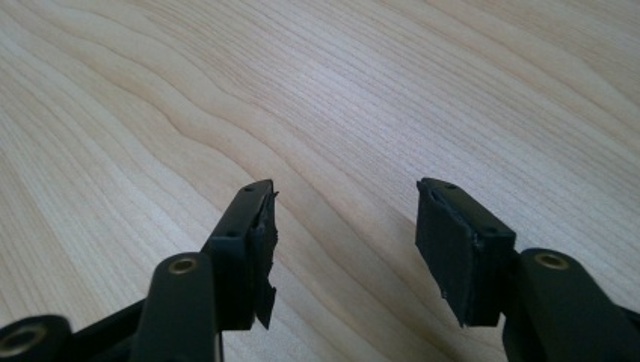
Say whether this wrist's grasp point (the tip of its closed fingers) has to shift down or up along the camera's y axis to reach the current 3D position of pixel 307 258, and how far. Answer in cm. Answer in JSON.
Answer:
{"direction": "down", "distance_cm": 2.2}

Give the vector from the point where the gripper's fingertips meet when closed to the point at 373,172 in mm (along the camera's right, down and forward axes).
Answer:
(12, -10, 16)

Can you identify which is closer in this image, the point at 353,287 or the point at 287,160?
the point at 353,287

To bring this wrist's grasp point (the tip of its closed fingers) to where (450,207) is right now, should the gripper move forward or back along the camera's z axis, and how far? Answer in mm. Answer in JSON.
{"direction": "back", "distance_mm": 35}

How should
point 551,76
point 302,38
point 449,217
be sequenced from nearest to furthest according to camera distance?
1. point 449,217
2. point 551,76
3. point 302,38

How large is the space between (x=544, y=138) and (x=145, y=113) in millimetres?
171

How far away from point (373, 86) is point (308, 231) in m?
0.068

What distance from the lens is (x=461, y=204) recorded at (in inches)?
3.06

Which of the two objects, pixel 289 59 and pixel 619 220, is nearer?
pixel 619 220

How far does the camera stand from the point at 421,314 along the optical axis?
109 mm

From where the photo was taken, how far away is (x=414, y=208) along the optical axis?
121 millimetres

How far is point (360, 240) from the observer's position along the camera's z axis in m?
0.121

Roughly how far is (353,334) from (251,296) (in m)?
0.054

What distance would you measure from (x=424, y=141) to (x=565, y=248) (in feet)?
0.196

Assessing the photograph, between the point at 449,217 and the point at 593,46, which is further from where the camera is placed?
the point at 593,46

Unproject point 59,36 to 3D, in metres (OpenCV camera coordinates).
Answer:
(-0.147, -0.081, 0.184)

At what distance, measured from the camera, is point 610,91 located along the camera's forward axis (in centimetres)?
12.4

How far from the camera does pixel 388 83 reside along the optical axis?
5.53 inches

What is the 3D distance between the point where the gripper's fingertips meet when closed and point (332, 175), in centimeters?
2.0

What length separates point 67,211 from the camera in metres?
0.145

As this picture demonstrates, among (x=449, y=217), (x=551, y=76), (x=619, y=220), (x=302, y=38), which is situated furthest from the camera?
(x=302, y=38)

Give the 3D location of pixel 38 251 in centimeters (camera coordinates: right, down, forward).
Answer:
(-12.1, 3.0, 14.0)

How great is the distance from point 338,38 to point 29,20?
7.35 inches

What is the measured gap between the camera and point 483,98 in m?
0.131

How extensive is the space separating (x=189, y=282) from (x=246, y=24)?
0.471 ft

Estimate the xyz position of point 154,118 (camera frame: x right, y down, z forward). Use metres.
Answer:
(-0.078, -0.029, 0.154)

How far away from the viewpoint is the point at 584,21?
135 millimetres
